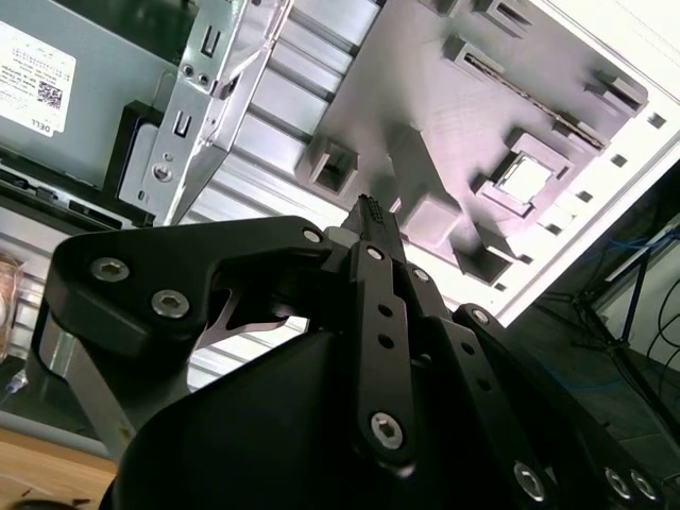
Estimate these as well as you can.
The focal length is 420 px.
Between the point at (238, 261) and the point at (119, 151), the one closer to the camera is the point at (238, 261).
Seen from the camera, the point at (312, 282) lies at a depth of 116 mm.
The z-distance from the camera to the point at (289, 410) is 70 mm.
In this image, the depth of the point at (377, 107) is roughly 343 mm.
